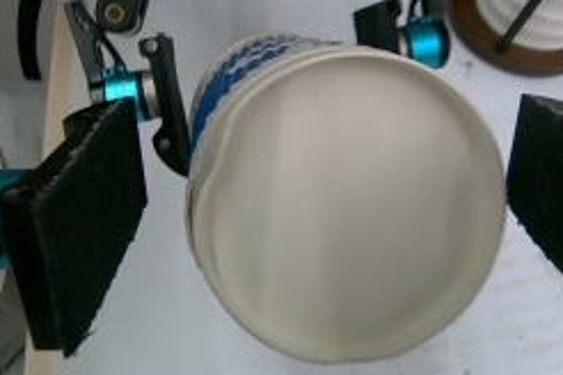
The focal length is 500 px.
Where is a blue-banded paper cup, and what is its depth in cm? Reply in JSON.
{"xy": [344, 209], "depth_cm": 9.8}
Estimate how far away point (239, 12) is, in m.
0.337
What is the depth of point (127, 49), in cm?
31.6
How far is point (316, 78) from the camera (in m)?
0.091
